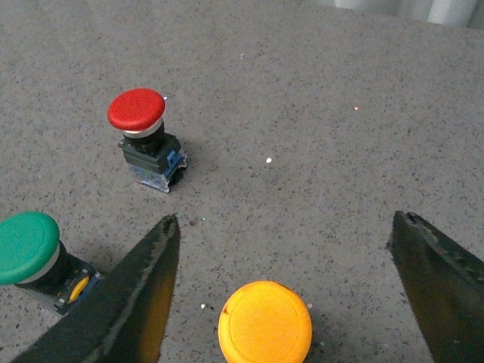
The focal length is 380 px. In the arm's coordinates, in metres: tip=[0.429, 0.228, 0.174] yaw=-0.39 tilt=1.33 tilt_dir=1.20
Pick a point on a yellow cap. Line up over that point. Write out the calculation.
Yellow cap: at (266, 323)
Going straight down, the gripper lands at: (277, 323)
Error right in the image ≈ -0.004 m
Error up in the image ≈ 0.000 m
Image right, in the arm's axes = (cos(yaw), sin(yaw)) = (cos(-0.39), sin(-0.39)) = (0.925, -0.380)
Image up, in the arm's axes = (-sin(yaw), cos(yaw)) = (0.380, 0.925)
Move = error right × image right + error up × image up = -0.004 × (0.925, -0.380) + 0.000 × (0.380, 0.925) = (-0.004, 0.002) m
Goal = tip + move = (0.429, 0.228) + (-0.004, 0.002) = (0.425, 0.230) m
Length of the move = √((-0.004)² + 0.002²) = 0.004 m
Lined up before moving (within 0.02 m)? 0.004 < 0.02, so yes
